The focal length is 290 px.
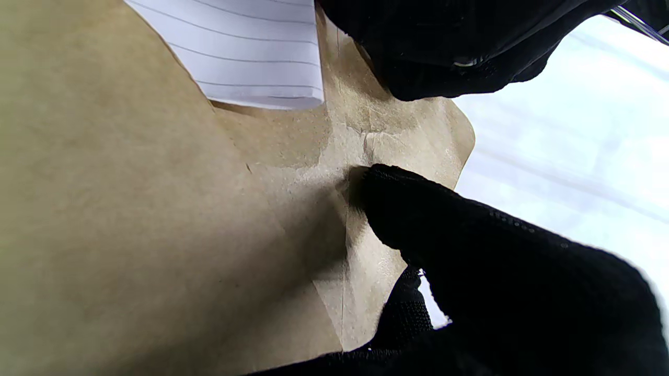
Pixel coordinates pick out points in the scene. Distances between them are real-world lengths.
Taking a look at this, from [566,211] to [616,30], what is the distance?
0.648 metres

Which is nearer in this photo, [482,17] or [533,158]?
[482,17]

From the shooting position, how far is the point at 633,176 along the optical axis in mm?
612

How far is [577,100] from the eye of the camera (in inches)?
26.29

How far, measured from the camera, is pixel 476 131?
0.596m

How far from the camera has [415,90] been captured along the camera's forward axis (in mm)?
114

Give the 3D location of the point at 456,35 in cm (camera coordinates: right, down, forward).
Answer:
(3.7, -4.4, 8.2)

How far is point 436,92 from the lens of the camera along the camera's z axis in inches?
4.40

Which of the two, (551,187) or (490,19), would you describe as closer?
(490,19)

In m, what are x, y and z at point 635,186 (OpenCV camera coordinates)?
(0.660, -0.003, 0.604)

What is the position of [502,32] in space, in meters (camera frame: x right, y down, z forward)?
(0.048, -0.043, 0.078)

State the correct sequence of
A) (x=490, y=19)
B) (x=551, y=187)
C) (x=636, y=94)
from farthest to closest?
(x=636, y=94), (x=551, y=187), (x=490, y=19)

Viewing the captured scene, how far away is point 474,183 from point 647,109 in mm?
550

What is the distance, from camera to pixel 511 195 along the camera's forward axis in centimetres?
56.0

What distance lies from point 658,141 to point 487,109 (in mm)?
437

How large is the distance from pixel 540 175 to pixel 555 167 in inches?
1.81

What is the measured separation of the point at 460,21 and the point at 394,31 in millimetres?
19

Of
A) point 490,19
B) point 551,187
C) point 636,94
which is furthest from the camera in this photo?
point 636,94

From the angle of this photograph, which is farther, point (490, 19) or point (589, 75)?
point (589, 75)

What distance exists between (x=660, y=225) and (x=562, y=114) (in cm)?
29.9

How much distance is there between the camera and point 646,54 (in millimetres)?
775

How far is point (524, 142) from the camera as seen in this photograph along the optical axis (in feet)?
1.984

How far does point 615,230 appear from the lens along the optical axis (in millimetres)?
563
